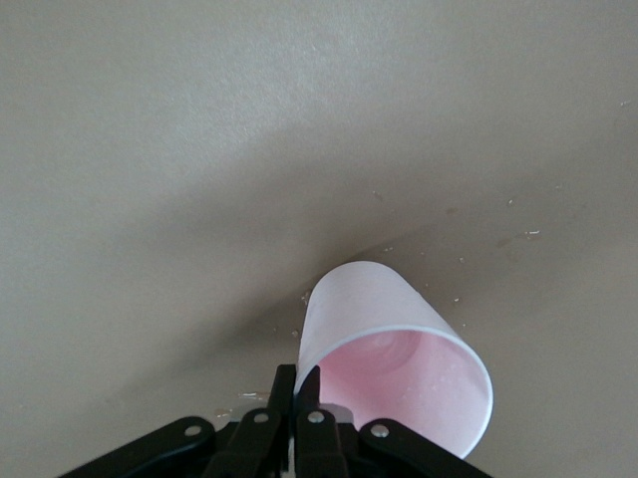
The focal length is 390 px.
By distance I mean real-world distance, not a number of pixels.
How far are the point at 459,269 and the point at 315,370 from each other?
0.112 metres

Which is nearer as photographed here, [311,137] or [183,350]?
[311,137]

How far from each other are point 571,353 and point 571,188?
10.4 cm

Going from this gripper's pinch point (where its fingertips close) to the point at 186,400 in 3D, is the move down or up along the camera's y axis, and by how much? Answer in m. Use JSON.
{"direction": "down", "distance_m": 0.031}

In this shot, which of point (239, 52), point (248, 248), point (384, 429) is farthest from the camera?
point (248, 248)

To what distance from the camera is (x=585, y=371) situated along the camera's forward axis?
243mm

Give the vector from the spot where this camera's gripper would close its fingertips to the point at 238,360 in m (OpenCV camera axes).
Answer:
(-0.038, 0.006, 0.058)

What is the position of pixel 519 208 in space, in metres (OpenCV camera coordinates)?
(0.110, -0.019, 0.213)

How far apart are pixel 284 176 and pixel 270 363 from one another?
0.355ft

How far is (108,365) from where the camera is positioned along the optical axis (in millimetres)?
217

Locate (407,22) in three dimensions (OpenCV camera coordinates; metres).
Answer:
(0.041, -0.107, 0.186)

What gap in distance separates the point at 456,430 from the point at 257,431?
0.291 ft

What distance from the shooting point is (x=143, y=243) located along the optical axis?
20.2cm

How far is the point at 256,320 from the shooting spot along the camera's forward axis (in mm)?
217

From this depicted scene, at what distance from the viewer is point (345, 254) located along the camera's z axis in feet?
0.695

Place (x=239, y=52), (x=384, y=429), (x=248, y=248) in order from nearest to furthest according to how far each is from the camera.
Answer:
(x=384, y=429) → (x=239, y=52) → (x=248, y=248)

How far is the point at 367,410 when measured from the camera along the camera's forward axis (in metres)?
0.185

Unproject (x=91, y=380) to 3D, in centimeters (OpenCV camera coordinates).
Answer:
(-13.2, 7.9, 21.9)

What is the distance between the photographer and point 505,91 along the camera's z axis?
0.647 ft

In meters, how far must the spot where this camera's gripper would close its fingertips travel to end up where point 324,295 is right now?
0.046

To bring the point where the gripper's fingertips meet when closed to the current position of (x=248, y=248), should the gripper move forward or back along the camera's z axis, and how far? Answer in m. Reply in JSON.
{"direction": "forward", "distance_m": 0.043}

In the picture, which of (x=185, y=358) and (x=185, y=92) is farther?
(x=185, y=358)

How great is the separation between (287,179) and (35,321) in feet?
0.516

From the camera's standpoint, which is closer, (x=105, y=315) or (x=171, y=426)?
(x=171, y=426)

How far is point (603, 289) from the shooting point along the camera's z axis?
0.754 feet

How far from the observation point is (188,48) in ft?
0.595

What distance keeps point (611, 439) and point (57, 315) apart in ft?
1.162
